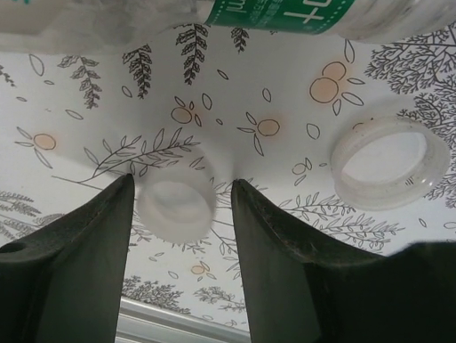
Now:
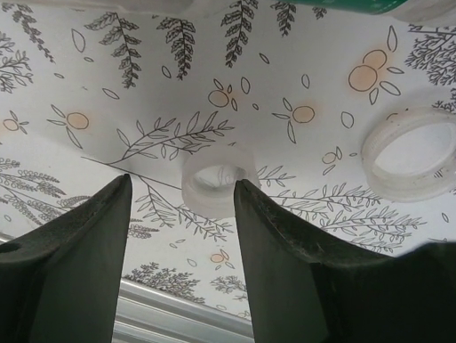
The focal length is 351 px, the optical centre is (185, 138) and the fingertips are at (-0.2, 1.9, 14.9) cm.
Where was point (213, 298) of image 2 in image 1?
[199, 309]
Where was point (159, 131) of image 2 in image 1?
[126, 149]
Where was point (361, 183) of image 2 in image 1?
[334, 193]
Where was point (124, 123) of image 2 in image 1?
[90, 142]
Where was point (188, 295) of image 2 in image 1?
[172, 306]
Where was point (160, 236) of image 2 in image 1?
[139, 250]
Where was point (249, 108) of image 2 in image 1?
[213, 123]
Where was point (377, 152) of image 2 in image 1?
[343, 163]
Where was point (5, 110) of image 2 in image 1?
out of view
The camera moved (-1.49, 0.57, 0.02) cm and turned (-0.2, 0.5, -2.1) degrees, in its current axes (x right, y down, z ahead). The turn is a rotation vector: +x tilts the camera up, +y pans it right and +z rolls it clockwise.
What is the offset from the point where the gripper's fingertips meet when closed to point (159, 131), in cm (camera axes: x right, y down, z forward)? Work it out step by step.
Match in image 1: (126, 149)
Lens distortion: small
With the camera's turn undone = (126, 149) rotated by (0.2, -0.5, 2.1) degrees = (123, 146)
Parallax in x = 123 − 159 = -36 px
Pixels from centre = 123 − 185 = -62 px
Depth = (focal length × move right − pixels from centre × move ahead) ÷ parallax = (351 × (-1.49) − (-62) × 0.02) ÷ (-36) = (-522.99 − (-1.24)) ÷ (-36) = -521.75 ÷ (-36) = 14.5 cm
Right of the camera = (x − centre x) × depth ÷ focal length = (159 − 185) × 14.5 ÷ 351 = -1.1 cm
Down from the camera = (y − centre y) × depth ÷ focal length = (131 − 138) × 14.5 ÷ 351 = -0.3 cm
Offset = (right, down, depth) − fingertips = (-1.1, -0.3, 14.5) − (-0.2, 1.9, 14.9) = (-0.9, -2.2, -0.4) cm
Between the fingers? maybe
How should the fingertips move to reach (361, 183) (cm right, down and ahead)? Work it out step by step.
Match in image 1: (334, 193)
Lens distortion: small
With the camera's turn undone = (334, 193) rotated by (0.2, -0.5, 2.1) degrees = (328, 197)
Parallax in x = 328 − 361 = -33 px
Pixels from centre = 328 − 185 = 143 px
Depth = (focal length × move right − pixels from centre × move ahead) ÷ parallax = (351 × (-1.49) − 143 × 0.02) ÷ (-33) = (-522.99 − 2.86) ÷ (-33) = -525.85 ÷ (-33) = 15.9 cm
Right of the camera = (x − centre x) × depth ÷ focal length = (361 − 185) × 15.9 ÷ 351 = 8.0 cm
Down from the camera = (y − centre y) × depth ÷ focal length = (183 − 138) × 15.9 ÷ 351 = 2.0 cm
Offset = (right, down, depth) − fingertips = (8.0, 2.0, 15.9) − (-0.2, 1.9, 14.9) = (8.2, 0.1, 1.0) cm
Between the fingers? no
